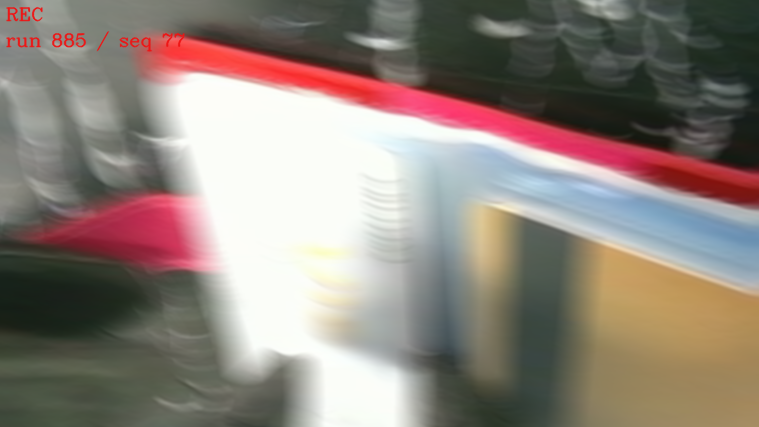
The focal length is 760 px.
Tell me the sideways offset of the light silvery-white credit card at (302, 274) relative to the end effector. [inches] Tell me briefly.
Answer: Looks like 0.4 inches left.
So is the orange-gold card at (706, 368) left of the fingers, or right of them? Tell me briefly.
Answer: My answer: right.
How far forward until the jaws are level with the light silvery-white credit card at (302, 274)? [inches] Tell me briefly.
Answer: 0.6 inches along the approach axis.
